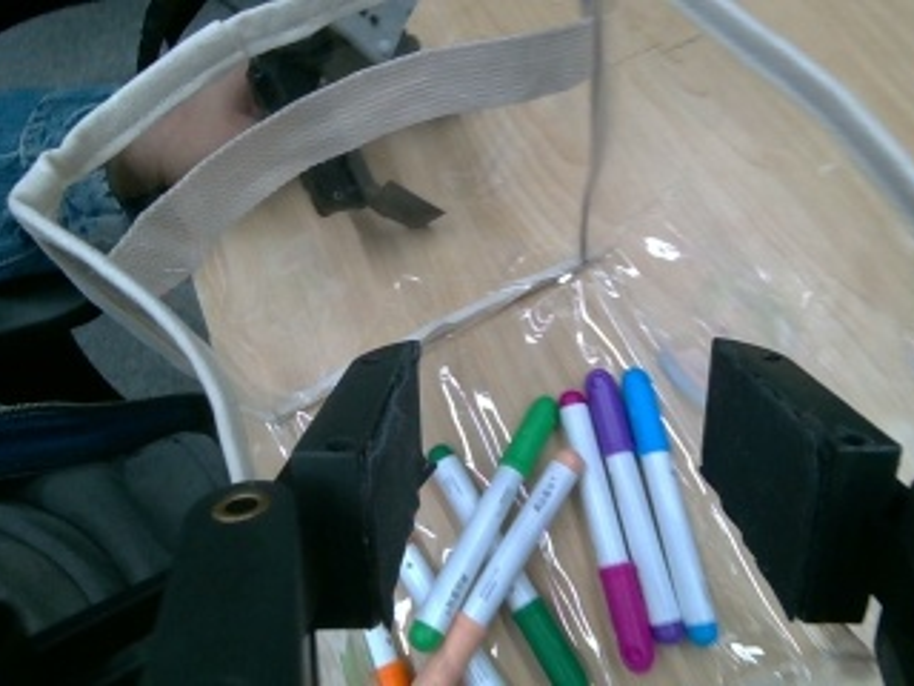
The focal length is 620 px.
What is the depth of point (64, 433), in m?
0.40
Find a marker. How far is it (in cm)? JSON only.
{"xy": [609, 421], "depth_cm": 31.5}
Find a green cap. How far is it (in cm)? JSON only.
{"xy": [538, 424], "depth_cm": 31.7}
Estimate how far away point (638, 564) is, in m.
0.29
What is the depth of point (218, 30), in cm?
17.5
